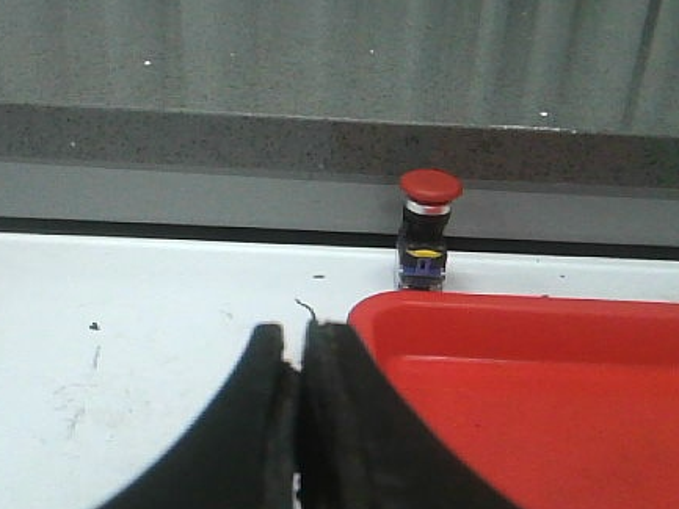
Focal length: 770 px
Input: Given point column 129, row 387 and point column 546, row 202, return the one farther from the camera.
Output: Point column 546, row 202, by depth.
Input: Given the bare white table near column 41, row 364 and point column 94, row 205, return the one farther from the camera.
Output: Point column 94, row 205, by depth.
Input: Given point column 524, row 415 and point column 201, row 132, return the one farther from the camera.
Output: Point column 201, row 132, by depth.
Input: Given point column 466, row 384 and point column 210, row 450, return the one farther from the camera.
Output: Point column 466, row 384, by depth.
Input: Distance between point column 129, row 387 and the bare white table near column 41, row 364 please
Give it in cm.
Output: About 5.3 cm.
